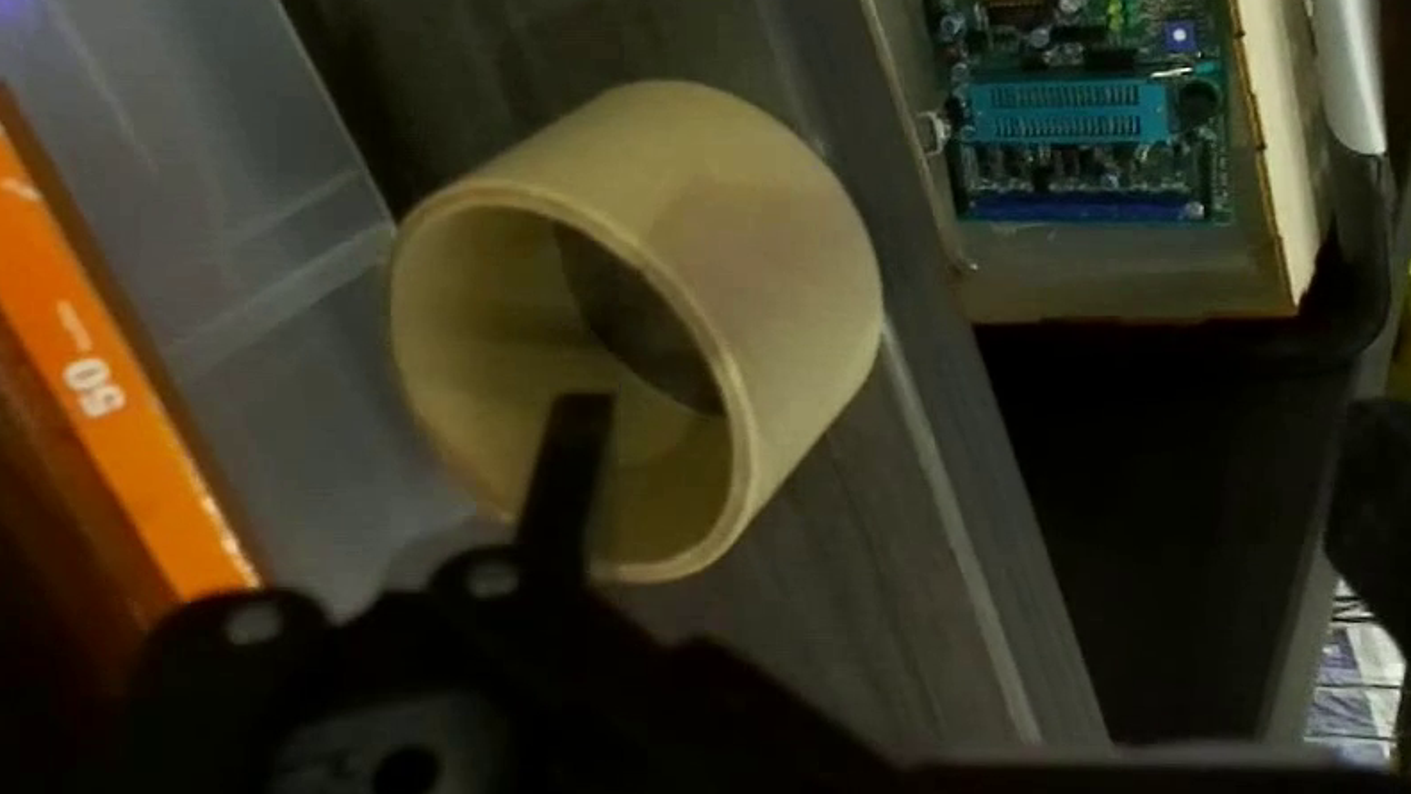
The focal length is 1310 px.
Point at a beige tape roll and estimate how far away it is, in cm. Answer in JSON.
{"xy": [641, 263], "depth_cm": 16.3}
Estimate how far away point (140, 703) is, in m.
0.096
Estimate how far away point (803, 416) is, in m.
0.181
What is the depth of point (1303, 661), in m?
0.350
